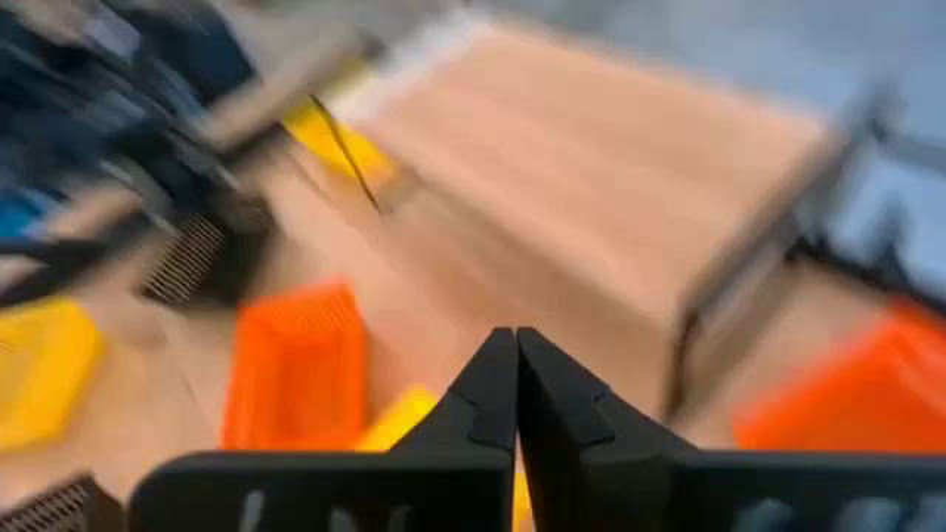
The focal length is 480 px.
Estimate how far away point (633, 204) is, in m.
0.311
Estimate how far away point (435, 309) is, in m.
0.471
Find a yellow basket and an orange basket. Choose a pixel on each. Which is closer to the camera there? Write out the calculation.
Yellow basket: at (50, 339), depth ≈ 51.8 cm
Orange basket: at (297, 401), depth ≈ 45.2 cm
Comparison: 45.2 < 51.8
Answer: orange basket
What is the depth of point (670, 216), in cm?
29.8
